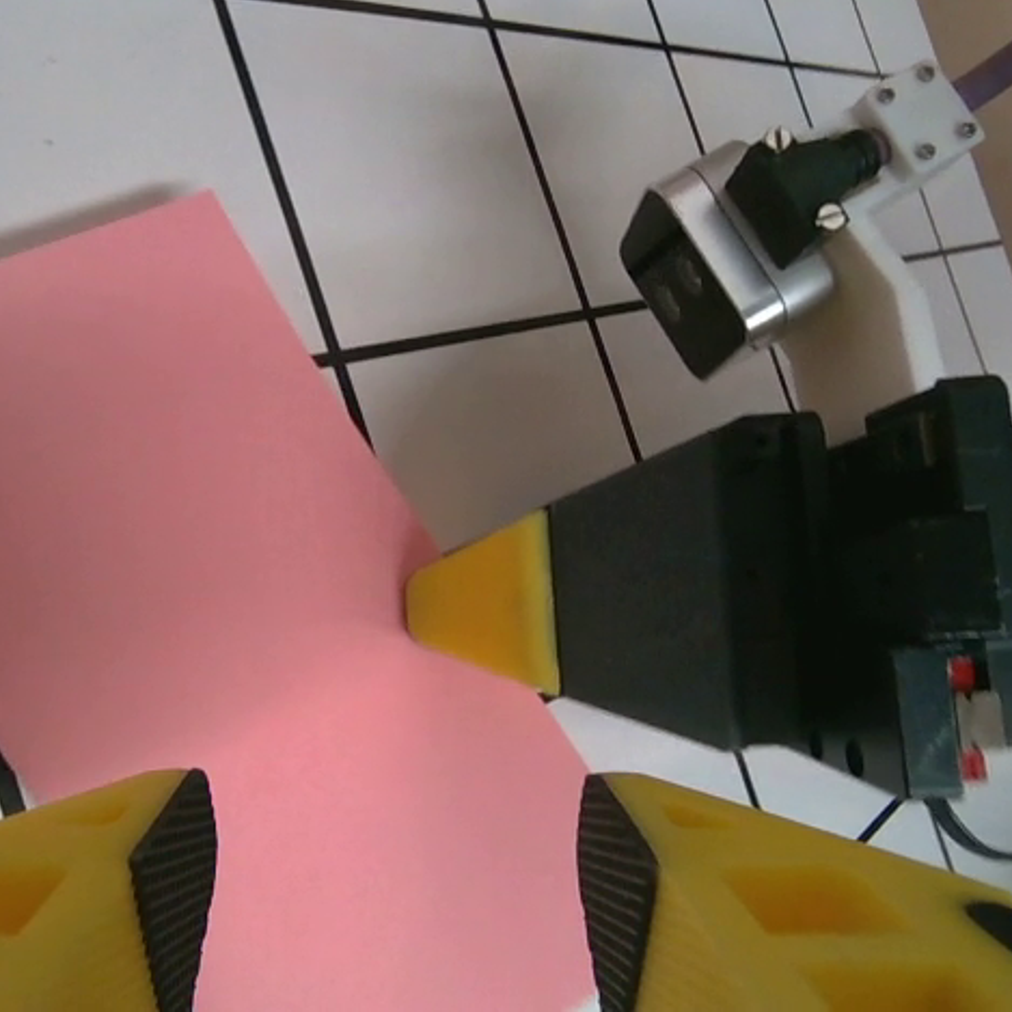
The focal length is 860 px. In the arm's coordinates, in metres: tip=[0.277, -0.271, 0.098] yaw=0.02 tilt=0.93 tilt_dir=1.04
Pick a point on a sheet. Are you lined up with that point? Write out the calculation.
Sheet: at (132, 518)
Going straight down, the gripper lands at: (130, 784)
Error right in the picture ≈ -0.005 m
Error up in the picture ≈ 0.051 m
Picture right, in the arm's axes = (cos(yaw), sin(yaw)) = (cos(0.02), sin(0.02)) = (1.000, 0.020)
Picture up, in the arm's axes = (-sin(yaw), cos(yaw)) = (-0.020, 1.000)
Move = error right · picture right + error up · picture up = -0.005 · (1.000, 0.020) + 0.051 · (-0.020, 1.000) = (-0.006, 0.051) m
New position = tip + move = (0.277, -0.271) + (-0.006, 0.051) = (0.271, -0.220) m
Length of the move = √((-0.006)² + 0.051²) = 0.051 m
Lined up (within 0.02 m)? 0.051 ≥ 0.02, so no
